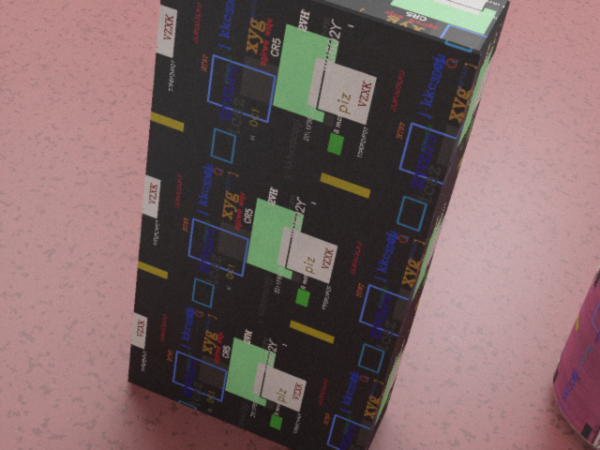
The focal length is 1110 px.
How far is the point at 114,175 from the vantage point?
534 millimetres

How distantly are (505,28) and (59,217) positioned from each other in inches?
13.70

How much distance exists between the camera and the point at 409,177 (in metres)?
0.332

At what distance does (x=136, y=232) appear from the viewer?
19.84 inches

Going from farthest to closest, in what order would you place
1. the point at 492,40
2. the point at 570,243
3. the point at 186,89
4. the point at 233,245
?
the point at 570,243
the point at 233,245
the point at 186,89
the point at 492,40

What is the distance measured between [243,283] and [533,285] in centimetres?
18.9

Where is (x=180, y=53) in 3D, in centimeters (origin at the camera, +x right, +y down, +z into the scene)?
(-3.6, -5.2, 33.8)

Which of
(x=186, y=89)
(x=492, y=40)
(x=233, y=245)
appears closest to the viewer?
(x=492, y=40)

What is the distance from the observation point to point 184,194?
1.210 ft

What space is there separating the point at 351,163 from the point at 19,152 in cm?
25.1

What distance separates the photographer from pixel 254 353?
1.306 feet

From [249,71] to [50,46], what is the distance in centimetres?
31.4

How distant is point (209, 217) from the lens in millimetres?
370

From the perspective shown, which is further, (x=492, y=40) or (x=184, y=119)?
(x=184, y=119)

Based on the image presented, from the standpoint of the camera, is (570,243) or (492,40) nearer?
(492,40)

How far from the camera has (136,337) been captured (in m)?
0.416

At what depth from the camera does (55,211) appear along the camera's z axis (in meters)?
0.507

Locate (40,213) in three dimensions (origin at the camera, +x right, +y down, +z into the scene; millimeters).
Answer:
(-118, -5, 504)

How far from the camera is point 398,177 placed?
0.334 meters

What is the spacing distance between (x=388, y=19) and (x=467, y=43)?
0.075ft

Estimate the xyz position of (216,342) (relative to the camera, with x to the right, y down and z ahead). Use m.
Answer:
(-0.030, 0.043, 0.402)

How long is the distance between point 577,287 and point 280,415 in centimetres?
18.3

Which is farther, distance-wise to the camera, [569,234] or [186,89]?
[569,234]
